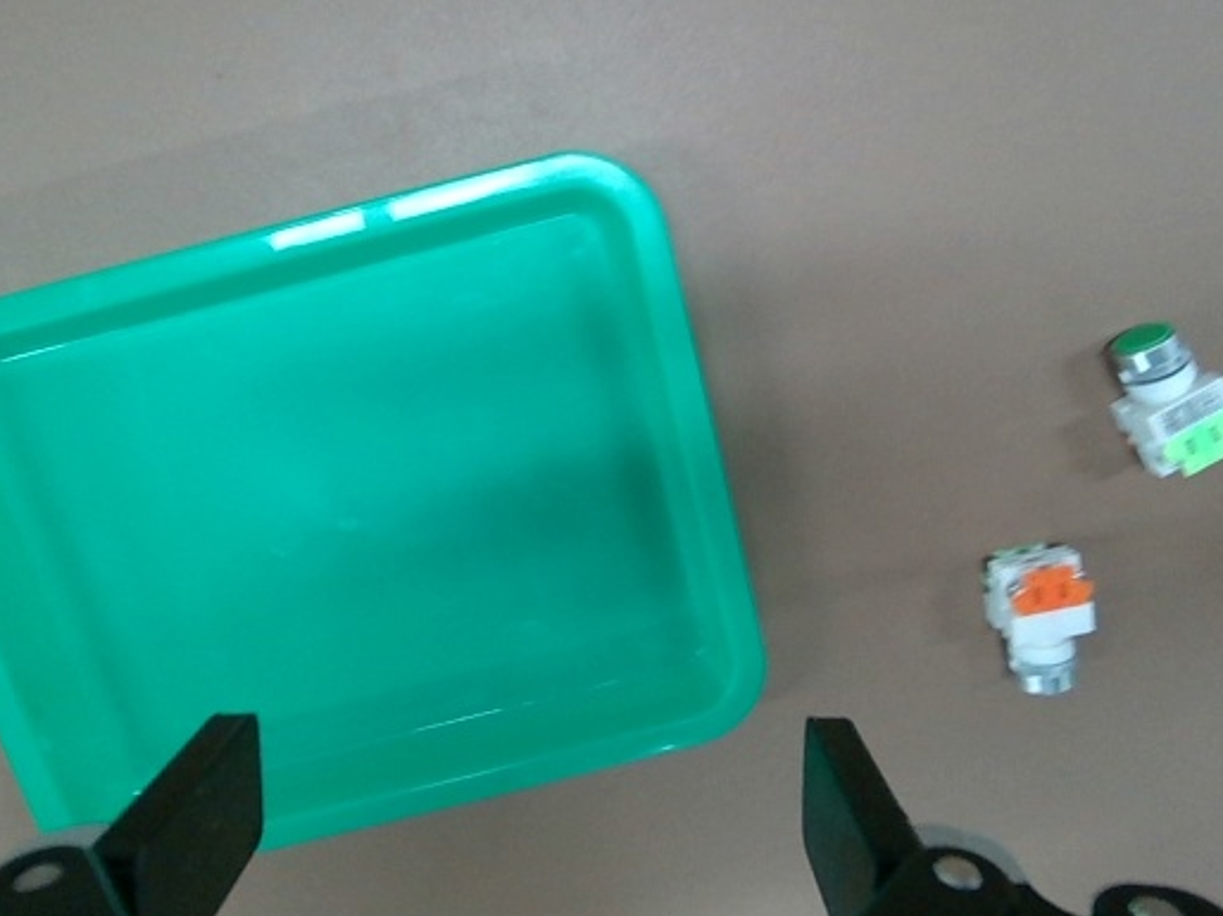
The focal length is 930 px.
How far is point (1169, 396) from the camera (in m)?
0.394
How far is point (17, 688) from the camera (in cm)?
39.5
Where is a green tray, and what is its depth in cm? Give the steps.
Pixel: (360, 474)
Edges: (243, 233), (390, 820)
Apparent size = sqrt((390 - 243)^2 + (820 - 233)^2) = 605 px
True size ≈ 26.3 cm
Distance = focal length * true size / apparent size = 930 * 26.3 / 605 = 40.4 cm
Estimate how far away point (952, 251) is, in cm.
40.1
